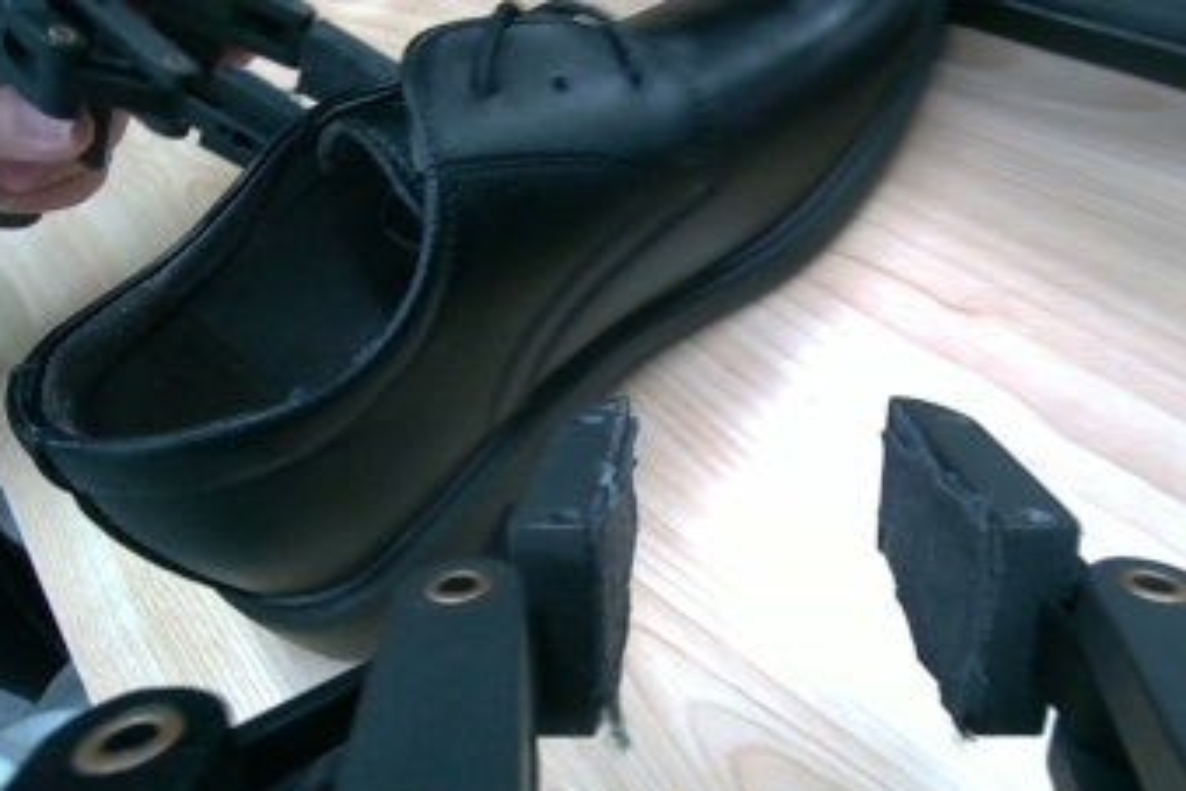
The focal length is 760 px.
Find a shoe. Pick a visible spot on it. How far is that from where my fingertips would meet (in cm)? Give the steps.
Where the fingertips would meet: at (758, 463), depth ≈ 11.2 cm
Shoe: at (526, 208), depth ≈ 15.7 cm
Forward = object depth − fingertip depth = 15.7 − 11.2 = 4.5 cm
Right of the fingertips ≈ -4.4 cm
Down from the fingertips ≈ -5.0 cm
Straight-line distance = √(forward² + right² + down²) = √(4.5² + (-4.4)² + (-5.0)²) = 8.0 cm
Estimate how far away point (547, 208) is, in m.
0.160
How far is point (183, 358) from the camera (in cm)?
17.9
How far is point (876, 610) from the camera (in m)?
0.181
